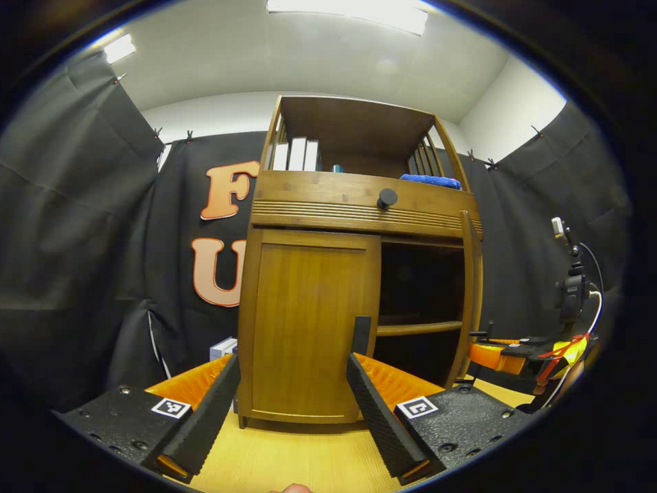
distance camera to the shoe cabinet at pixel x=352, y=205 (meters): 0.451
direct distance pixel x=252, y=194–the inner shelf at pixel x=417, y=329 (meters): 0.802
proximity winner the blue cloth at pixel x=431, y=181 vs the inner shelf at pixel x=417, y=329: inner shelf
spatial distance pixel x=183, y=124 to the shoe cabinet at pixel x=352, y=205 (meters): 1.634
which nearer pixel x=193, y=242 or pixel x=391, y=396: pixel x=391, y=396
camera range to pixel x=142, y=363 (meters): 0.534
pixel x=126, y=298 range from camera (meters): 0.568
Euclidean the blue cloth at pixel x=431, y=181–pixel x=321, y=308 (meters): 0.444
